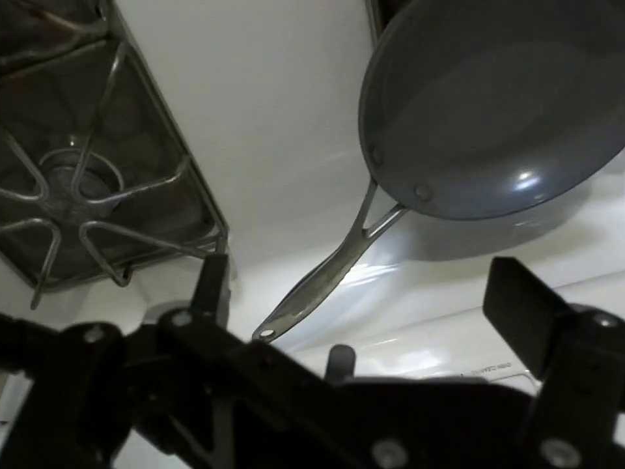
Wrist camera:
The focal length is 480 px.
The depth at the handle seen at (318, 283) is 42.1 centimeters.
The camera sees the surface at (309, 160) at a depth of 42.5 centimeters.
Comparing the surface at (191, 159) with the surface at (596, 406), the nearer to the camera is the surface at (596, 406).
